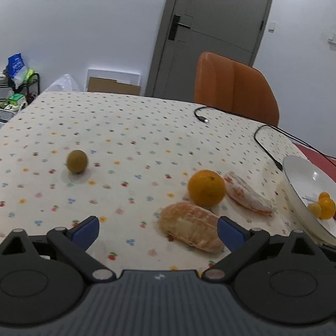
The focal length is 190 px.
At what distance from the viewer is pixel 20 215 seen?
0.462 feet

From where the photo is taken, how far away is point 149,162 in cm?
25.2

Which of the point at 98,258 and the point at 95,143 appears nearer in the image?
the point at 98,258

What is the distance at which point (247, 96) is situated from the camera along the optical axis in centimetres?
67.4

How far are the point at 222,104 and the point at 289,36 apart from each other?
3.620 feet

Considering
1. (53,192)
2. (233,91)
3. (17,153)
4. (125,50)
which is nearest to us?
(53,192)

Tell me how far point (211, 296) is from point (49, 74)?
1842mm

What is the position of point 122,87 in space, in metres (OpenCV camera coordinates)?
(-0.367, -0.666, 1.452)

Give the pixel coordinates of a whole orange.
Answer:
(206, 187)

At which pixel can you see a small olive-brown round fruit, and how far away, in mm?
[76, 161], 195 mm

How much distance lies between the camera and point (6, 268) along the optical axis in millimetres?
45

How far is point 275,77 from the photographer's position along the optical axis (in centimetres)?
118.7

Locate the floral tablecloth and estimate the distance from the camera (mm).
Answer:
[135, 144], 276 mm

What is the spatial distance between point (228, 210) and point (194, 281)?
0.174m

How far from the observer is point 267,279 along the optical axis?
0.052 m

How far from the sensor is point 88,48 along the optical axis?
124.8 centimetres

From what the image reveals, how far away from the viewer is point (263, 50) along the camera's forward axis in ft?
4.214

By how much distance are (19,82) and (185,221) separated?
1.721m

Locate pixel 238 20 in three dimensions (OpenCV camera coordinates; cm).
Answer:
(61.8, -125.9, 119.7)

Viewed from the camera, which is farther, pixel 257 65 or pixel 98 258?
pixel 257 65
